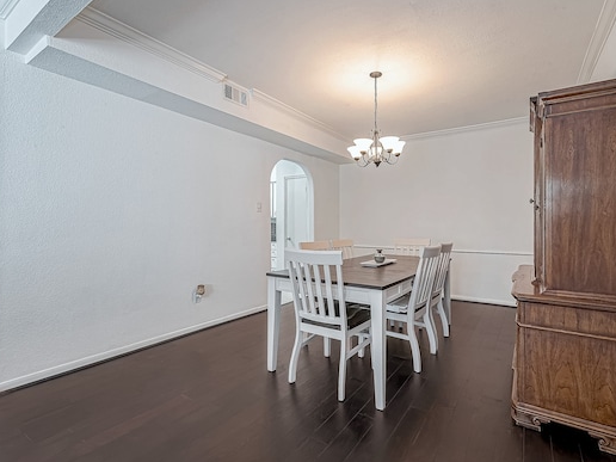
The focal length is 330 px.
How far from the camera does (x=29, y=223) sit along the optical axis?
2527mm

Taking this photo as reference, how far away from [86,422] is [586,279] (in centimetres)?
287

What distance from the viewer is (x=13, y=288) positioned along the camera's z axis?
8.09 feet

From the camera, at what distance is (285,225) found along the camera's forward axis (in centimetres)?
596

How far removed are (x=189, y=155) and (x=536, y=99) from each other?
10.0ft

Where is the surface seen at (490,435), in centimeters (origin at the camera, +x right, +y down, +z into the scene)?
(99, 110, 172)

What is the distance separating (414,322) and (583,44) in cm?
255

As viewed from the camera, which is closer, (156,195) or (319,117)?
(156,195)

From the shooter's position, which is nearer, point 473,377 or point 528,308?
point 528,308

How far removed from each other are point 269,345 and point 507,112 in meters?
3.89

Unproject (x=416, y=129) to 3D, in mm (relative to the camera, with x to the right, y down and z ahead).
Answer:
(1586, -1471, 4744)

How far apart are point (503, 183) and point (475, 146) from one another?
2.14 feet

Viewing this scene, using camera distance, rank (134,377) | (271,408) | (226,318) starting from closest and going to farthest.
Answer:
(271,408) → (134,377) → (226,318)

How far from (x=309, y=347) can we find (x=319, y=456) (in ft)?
4.89

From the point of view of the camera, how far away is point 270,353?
2.61m

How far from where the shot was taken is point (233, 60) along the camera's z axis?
116 inches

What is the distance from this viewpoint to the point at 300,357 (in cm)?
289

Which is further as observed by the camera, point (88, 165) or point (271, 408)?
point (88, 165)

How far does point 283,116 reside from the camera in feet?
13.4

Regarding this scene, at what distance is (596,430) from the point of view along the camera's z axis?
1542 millimetres

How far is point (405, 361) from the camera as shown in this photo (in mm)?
2728

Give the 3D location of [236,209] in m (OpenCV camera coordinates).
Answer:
(-0.82, -0.25, 4.05)

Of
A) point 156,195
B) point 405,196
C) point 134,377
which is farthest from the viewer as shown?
point 405,196
